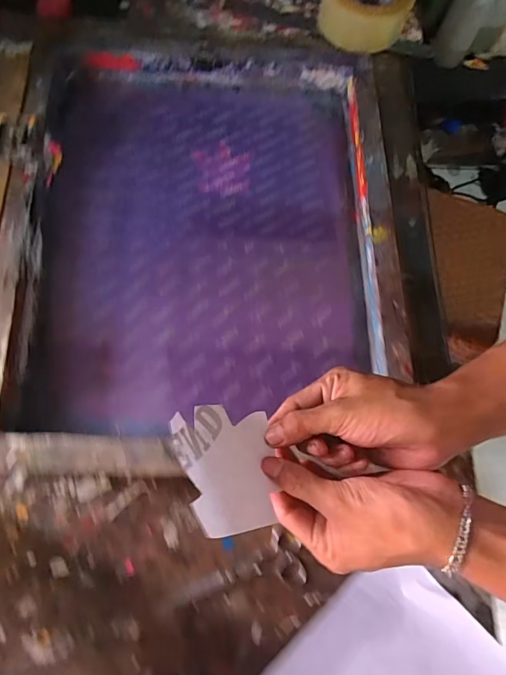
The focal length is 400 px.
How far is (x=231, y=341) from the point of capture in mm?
469

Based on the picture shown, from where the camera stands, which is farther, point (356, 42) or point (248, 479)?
point (356, 42)

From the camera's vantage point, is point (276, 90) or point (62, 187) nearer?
point (62, 187)

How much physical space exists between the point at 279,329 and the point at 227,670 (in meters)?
0.346

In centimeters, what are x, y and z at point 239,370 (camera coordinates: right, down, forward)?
(-1.7, 3.8, 46.1)

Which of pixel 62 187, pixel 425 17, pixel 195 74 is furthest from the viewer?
pixel 425 17

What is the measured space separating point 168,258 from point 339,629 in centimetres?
41.3

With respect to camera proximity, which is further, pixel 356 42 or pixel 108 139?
pixel 356 42

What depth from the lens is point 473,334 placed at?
2.282 ft

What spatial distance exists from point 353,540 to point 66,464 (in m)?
0.270

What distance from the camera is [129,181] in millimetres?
508

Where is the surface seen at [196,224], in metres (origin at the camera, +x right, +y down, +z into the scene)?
(-0.073, -0.141, 0.503)

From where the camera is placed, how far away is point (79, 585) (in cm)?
37.8

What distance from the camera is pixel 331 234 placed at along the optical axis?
1.757 ft

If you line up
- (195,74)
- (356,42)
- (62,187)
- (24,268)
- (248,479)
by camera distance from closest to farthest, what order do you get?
(248,479) → (24,268) → (62,187) → (195,74) → (356,42)

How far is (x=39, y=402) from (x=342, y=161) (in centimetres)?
48.6

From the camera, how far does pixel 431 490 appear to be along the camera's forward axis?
0.266 m

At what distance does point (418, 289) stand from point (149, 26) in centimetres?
50.5

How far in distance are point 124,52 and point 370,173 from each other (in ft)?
1.140

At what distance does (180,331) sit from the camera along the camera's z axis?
46.3 centimetres

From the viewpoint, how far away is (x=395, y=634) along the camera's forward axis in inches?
14.18

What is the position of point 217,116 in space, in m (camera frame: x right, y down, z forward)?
(-0.049, -0.296, 0.541)

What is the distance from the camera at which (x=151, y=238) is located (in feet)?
1.595
